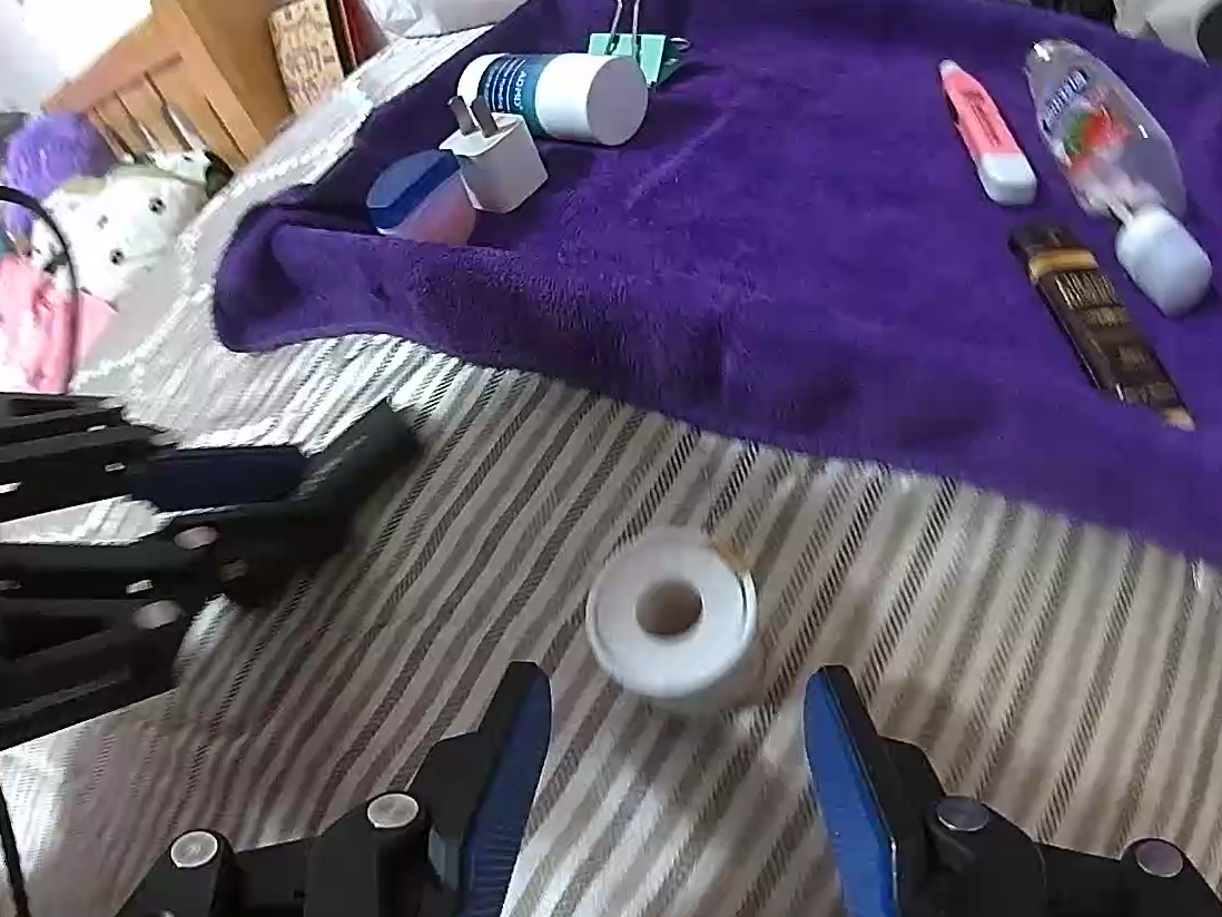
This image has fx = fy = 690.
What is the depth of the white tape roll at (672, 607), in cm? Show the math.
Actual size ~ 3.0 cm
Edge pixels: (587, 628), (757, 616)
Apparent size = sqrt((757 - 587)**2 + (628 - 616)**2) = 170 px
Depth = focal length * actual size / apparent size = 690 * 3.0 / 170 = 12.2 cm
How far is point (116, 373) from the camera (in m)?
0.265
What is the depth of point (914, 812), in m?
0.077
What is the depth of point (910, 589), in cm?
14.1
